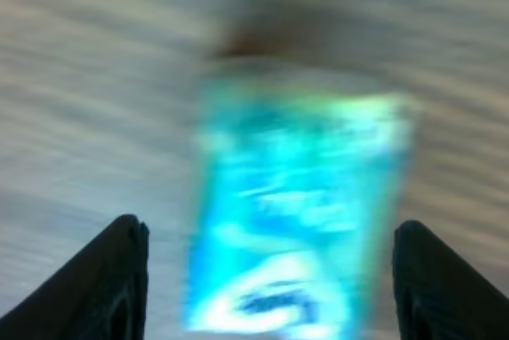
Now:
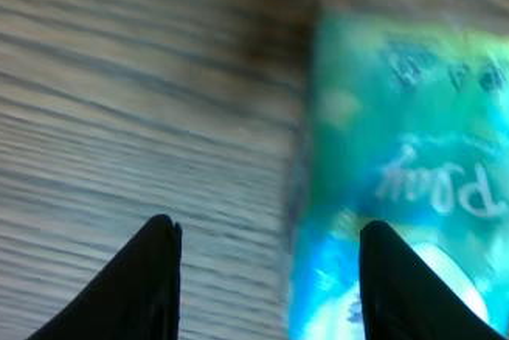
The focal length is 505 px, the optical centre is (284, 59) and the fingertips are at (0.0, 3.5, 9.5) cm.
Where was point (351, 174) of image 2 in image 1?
[238, 195]
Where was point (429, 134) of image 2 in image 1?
[297, 166]
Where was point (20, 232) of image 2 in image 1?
out of view
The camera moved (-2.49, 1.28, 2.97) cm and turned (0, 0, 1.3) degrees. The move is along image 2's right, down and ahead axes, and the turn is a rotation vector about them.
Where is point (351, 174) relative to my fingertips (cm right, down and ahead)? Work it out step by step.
In image 1: (238, 195)
Lens distortion: small
With the camera's turn undone = (238, 195) rotated by (0, 0, -1.3) degrees = (241, 196)
Parallax in x = 241 − 351 = -110 px
Pixels from centre = 241 − 284 = -43 px
Depth = (focal length × move right − pixels from centre × move ahead) ÷ parallax = (505 × (-2.49) − (-43) × 2.97) ÷ (-110) = (-1257.45 − (-127.71)) ÷ (-110) = -1129.74 ÷ (-110) = 10.3 cm
Right of the camera = (x − centre x) × depth ÷ focal length = (351 − 284) × 10.3 ÷ 505 = 1.4 cm
Down from the camera = (y − centre y) × depth ÷ focal length = (174 − 59) × 10.3 ÷ 505 = 2.3 cm
Offset = (right, down, depth) − fingertips = (1.4, 2.3, 10.3) − (0.0, 3.5, 9.5) = (1.4, -1.2, 0.8) cm
Between the fingers? maybe
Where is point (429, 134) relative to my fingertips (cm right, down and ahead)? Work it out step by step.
In image 1: (297, 166)
Lens distortion: small
With the camera's turn undone = (297, 166) rotated by (0, 0, -1.3) degrees = (299, 166)
Parallax in x = 299 − 429 = -130 px
Pixels from centre = 299 − 284 = 15 px
Depth = (focal length × move right − pixels from centre × move ahead) ÷ parallax = (505 × (-2.49) − 15 × 2.97) ÷ (-130) = (-1257.45 − 44.55) ÷ (-130) = -1302 ÷ (-130) = 10.0 cm
Right of the camera = (x − centre x) × depth ÷ focal length = (429 − 284) × 10.0 ÷ 505 = 2.9 cm
Down from the camera = (y − centre y) × depth ÷ focal length = (134 − 59) × 10.0 ÷ 505 = 1.5 cm
Offset = (right, down, depth) − fingertips = (2.9, 1.5, 10.0) − (0.0, 3.5, 9.5) = (2.9, -2.0, 0.5) cm
Between the fingers? maybe
